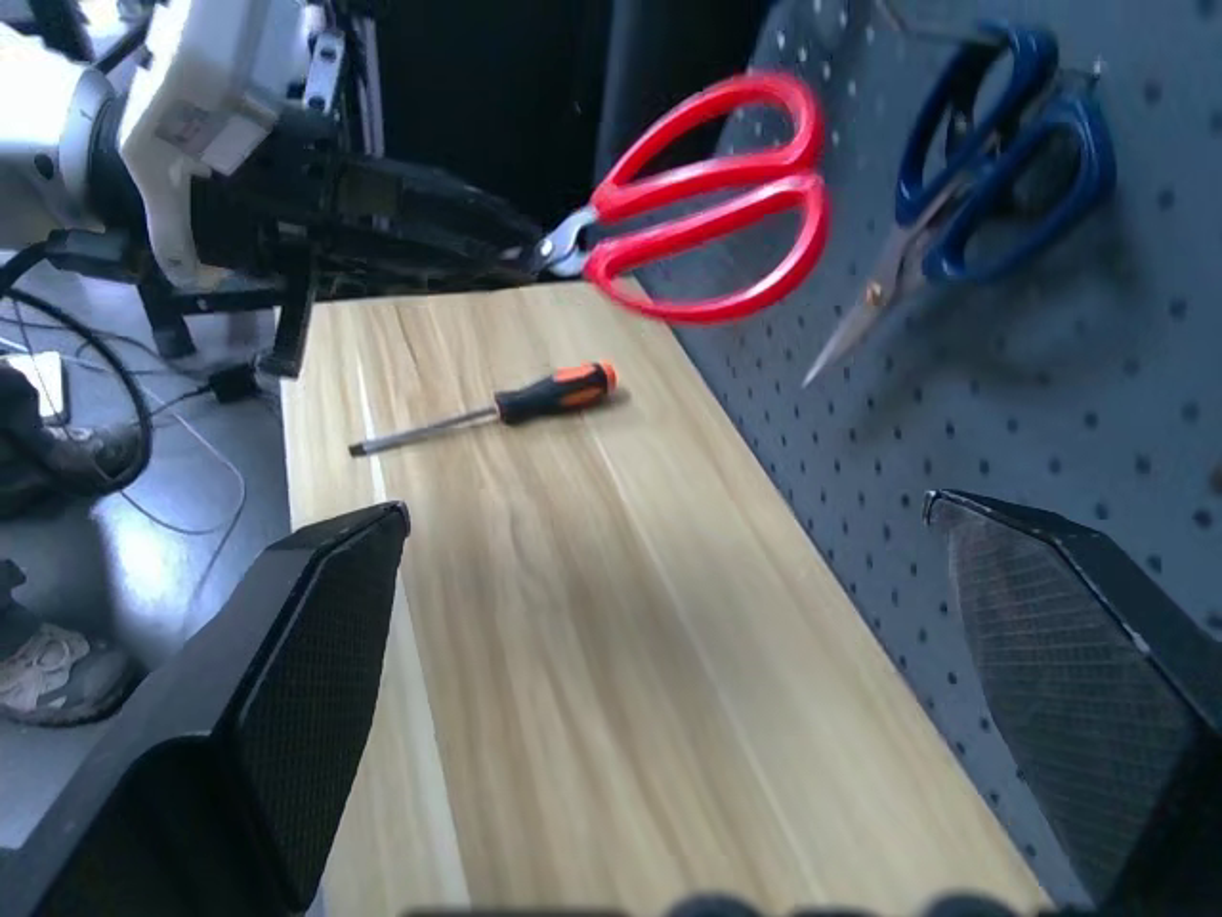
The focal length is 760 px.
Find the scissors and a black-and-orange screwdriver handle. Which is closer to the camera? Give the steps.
Scissors: pixel (1041, 142), depth ≈ 23.4 cm
Black-and-orange screwdriver handle: pixel (569, 390), depth ≈ 49.7 cm
Comparison: 23.4 < 49.7
Closer to the camera: scissors
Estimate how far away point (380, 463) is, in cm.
45.0
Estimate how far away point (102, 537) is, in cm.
106.3
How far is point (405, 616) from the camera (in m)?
0.38
